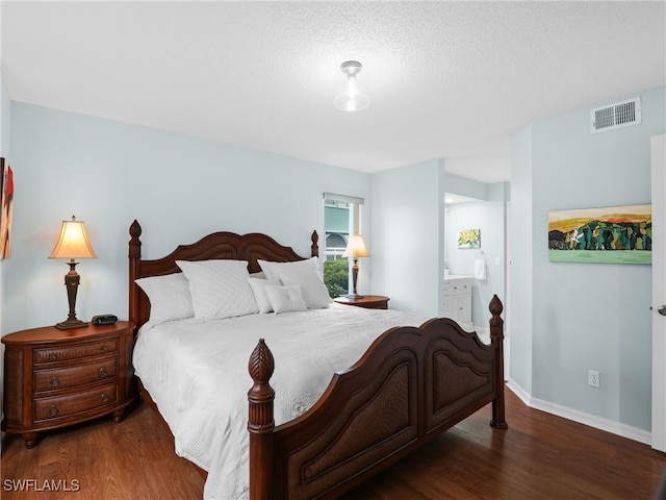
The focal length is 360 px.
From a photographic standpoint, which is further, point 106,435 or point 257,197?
point 257,197

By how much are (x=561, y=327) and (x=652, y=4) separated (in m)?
2.26

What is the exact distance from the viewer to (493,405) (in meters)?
2.74

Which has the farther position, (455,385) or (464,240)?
(464,240)

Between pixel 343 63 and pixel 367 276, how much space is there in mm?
3459

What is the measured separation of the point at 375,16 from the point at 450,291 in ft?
15.0

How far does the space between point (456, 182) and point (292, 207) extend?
269 centimetres

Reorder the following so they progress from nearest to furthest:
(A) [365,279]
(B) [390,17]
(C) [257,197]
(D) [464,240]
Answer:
(B) [390,17], (C) [257,197], (A) [365,279], (D) [464,240]

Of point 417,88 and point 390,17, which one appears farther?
point 417,88

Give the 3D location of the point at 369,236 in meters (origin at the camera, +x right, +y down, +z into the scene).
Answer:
(0.55, -0.19, 5.30)

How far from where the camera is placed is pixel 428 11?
1.73 m

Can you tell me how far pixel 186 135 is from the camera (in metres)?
3.59

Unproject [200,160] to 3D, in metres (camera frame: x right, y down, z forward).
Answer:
(-1.37, -0.92, 3.68)

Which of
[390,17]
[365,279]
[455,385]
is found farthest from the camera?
[365,279]

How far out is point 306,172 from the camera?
4543 millimetres

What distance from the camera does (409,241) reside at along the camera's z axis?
4.74m

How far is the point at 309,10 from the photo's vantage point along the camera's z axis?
1.72 meters

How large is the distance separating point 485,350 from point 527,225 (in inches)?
53.1

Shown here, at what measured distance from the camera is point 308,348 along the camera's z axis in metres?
1.96

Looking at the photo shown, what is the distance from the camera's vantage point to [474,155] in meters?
4.31

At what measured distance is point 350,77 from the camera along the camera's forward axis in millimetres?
2254

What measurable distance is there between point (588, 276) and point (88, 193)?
4.19 metres

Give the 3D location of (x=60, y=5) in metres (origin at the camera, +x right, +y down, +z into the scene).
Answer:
(-1.30, -1.16, 1.70)
